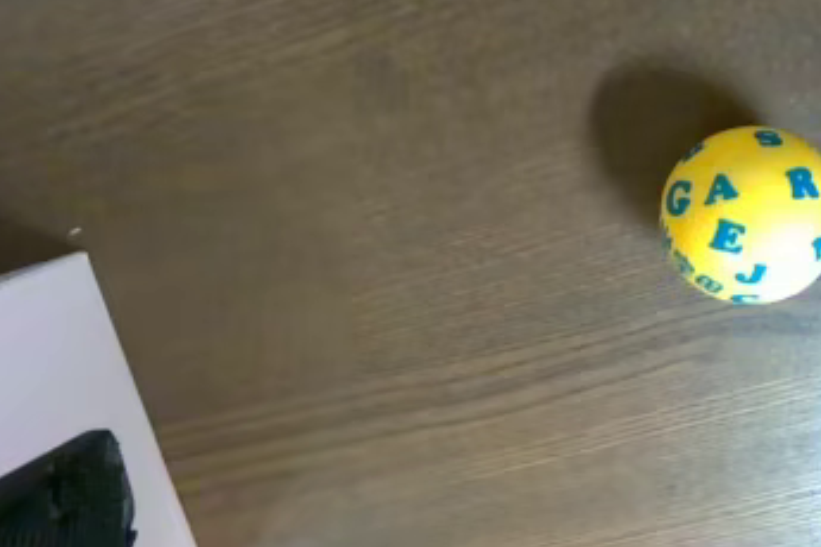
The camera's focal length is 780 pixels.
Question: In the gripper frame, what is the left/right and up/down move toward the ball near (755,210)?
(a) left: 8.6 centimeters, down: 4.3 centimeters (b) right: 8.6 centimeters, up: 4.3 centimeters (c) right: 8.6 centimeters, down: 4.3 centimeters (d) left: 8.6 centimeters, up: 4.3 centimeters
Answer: c

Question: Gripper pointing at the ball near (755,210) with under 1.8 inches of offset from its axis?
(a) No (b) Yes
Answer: a

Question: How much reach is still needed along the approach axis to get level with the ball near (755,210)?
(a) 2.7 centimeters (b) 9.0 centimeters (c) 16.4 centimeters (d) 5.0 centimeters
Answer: c

